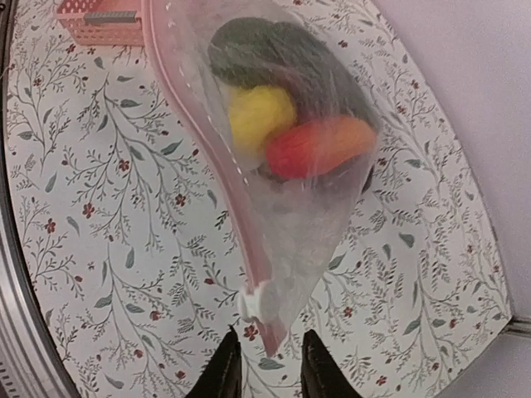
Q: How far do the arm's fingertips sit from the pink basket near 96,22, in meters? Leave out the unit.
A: 0.412
